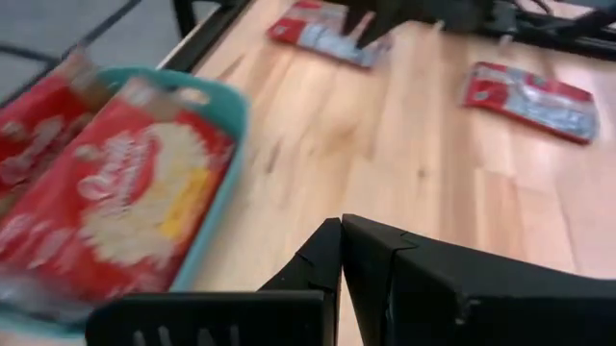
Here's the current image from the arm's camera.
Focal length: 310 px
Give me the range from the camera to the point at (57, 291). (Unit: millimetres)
164
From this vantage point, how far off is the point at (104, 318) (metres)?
0.04
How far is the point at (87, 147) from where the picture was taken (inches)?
8
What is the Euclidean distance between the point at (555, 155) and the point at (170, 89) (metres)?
0.43
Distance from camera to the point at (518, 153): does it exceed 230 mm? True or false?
True
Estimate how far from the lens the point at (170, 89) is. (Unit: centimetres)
27
